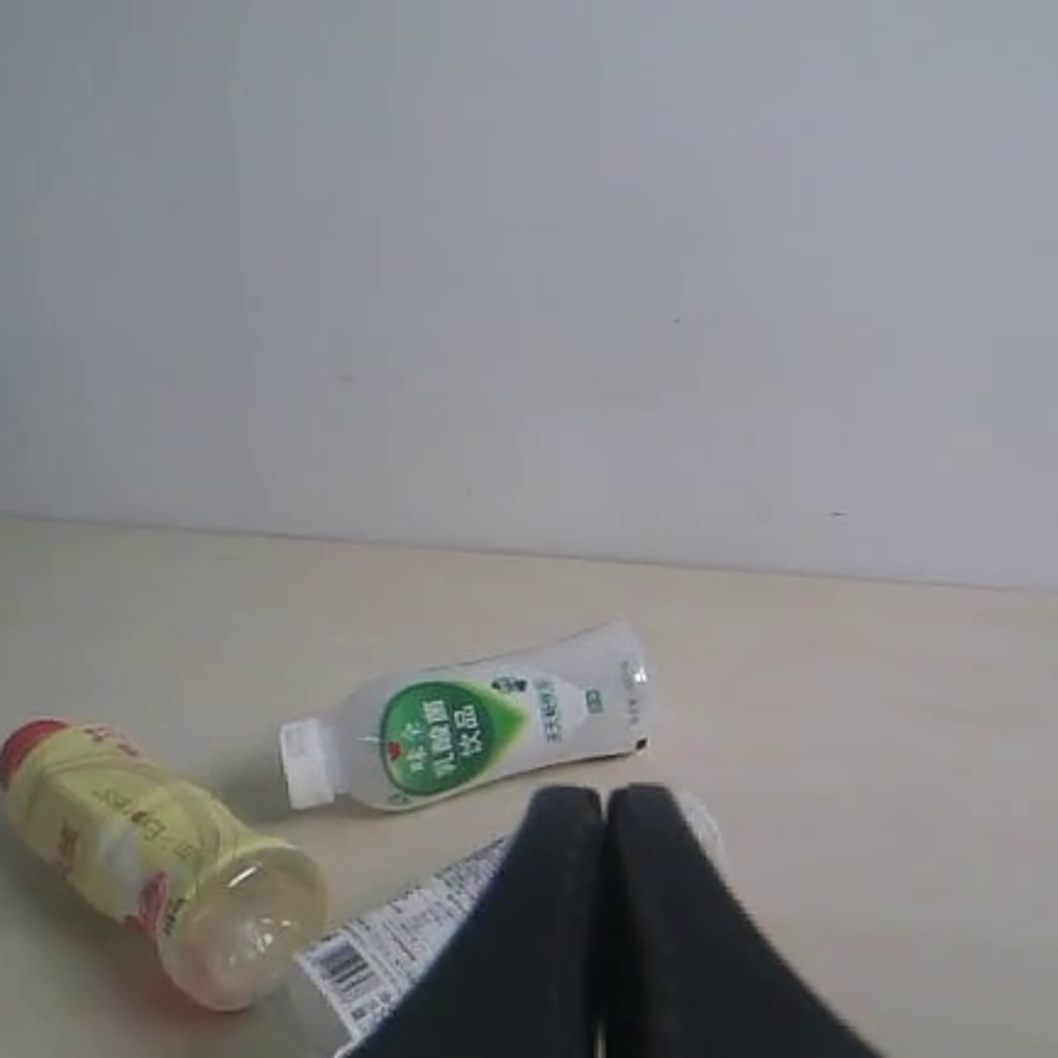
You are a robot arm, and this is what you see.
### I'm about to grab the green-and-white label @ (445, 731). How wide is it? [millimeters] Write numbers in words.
Sixty millimetres.

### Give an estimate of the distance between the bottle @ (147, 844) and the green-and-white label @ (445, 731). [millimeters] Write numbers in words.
One hundred thirty-four millimetres.

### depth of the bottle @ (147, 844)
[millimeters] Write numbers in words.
Four hundred eighty-two millimetres.

